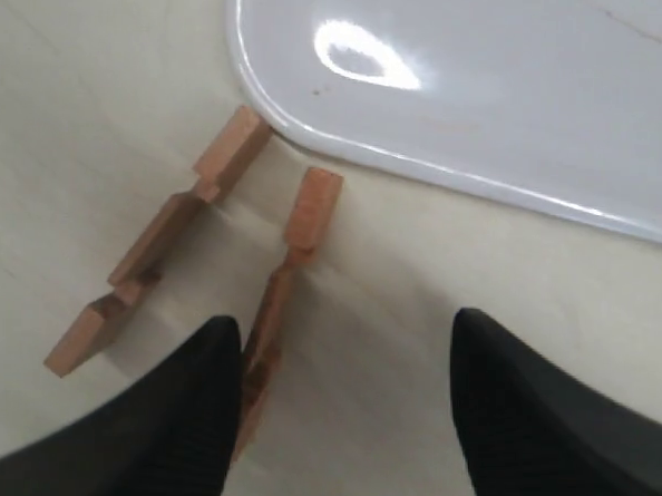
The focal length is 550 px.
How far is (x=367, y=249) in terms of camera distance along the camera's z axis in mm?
146

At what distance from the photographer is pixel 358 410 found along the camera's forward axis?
0.151 m

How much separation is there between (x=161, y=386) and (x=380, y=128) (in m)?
0.083

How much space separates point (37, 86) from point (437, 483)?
5.90 inches

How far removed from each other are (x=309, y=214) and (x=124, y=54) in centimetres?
6.6

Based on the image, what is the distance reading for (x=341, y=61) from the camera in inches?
5.50

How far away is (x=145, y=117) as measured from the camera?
0.143m

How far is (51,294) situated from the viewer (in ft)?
0.488

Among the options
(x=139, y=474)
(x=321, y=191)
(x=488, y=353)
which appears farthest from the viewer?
(x=321, y=191)

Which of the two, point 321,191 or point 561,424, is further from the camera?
point 321,191

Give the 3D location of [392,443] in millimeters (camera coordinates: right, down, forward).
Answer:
(17, 53, 152)

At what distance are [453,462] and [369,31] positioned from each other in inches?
4.56

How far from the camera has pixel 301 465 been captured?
0.501 ft

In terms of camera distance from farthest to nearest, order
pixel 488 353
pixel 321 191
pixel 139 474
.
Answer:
pixel 321 191
pixel 488 353
pixel 139 474

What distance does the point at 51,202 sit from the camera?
146 mm

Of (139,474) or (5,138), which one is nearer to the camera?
(139,474)

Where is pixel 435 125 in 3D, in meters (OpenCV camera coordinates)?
(0.027, -0.031, 0.140)

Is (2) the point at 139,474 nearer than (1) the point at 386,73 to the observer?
Yes

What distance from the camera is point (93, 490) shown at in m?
0.056

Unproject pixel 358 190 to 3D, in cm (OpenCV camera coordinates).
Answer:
(0.7, -1.5, 14.4)

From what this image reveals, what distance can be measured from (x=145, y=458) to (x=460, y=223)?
0.102 m

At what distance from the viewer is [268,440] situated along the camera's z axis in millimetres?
152

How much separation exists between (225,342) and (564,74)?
0.348ft
